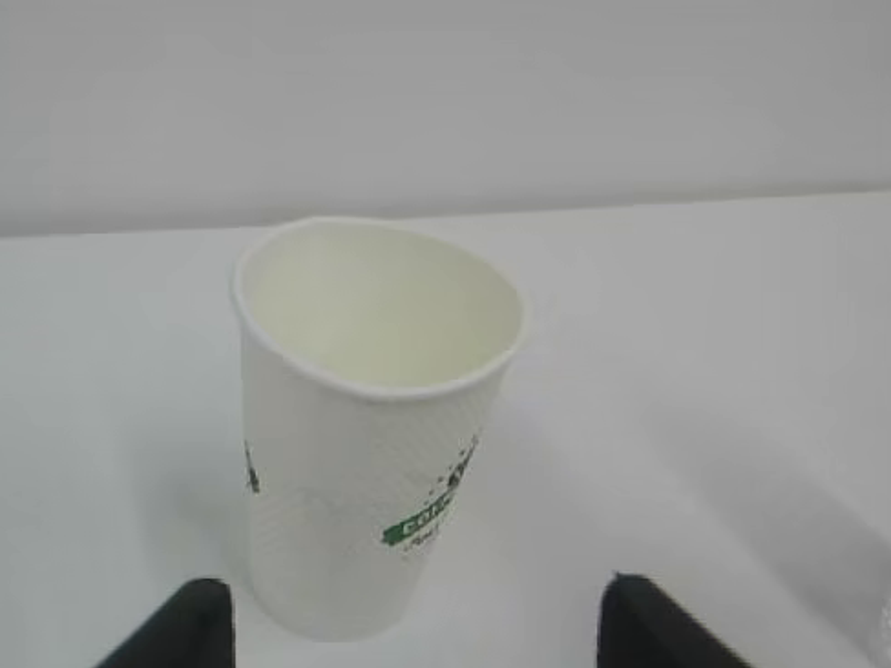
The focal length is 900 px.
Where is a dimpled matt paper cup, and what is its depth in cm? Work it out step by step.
Location: (382, 333)
Edges: (257, 593), (408, 231)
Size in pixels = √((408 − 257)² + (593 − 231)²) = 392 px
Physical size ≈ 12.4 cm
Depth = focal length × physical size ÷ size in pixels = 900 × 12.4 ÷ 392 = 28.5 cm
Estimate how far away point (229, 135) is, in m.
0.49
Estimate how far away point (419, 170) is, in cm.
55.7
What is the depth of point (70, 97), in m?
0.44
